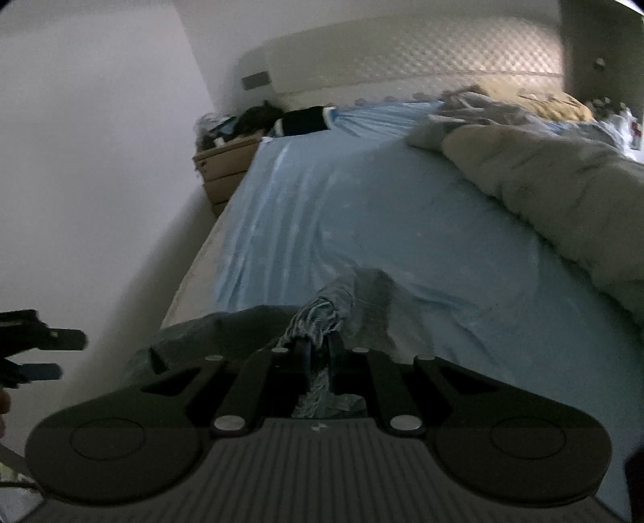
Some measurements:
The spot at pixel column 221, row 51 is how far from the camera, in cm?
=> Approx. 128.5 cm
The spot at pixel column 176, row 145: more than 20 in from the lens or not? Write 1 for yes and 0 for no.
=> 1
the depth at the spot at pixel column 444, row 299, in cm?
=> Approx. 49.0 cm
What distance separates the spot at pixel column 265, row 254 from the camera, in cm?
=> Approx. 69.5 cm
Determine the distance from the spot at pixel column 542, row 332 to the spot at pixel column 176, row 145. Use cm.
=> Approx. 156.1 cm
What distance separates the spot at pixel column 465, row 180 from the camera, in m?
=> Approx. 0.726 m
